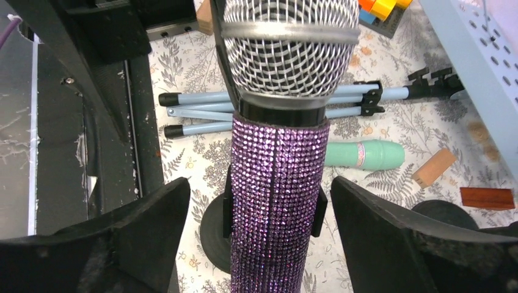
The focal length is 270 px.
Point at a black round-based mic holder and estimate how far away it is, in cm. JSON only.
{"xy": [214, 243], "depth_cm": 32.8}
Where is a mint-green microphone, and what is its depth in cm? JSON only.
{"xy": [374, 155], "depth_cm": 36.6}
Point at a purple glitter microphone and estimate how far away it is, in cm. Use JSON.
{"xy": [290, 38], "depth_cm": 7.8}
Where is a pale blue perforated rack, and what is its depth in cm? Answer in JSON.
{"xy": [482, 58], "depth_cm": 35.3}
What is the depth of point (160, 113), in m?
0.396
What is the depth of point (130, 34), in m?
0.201
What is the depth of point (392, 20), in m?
0.517
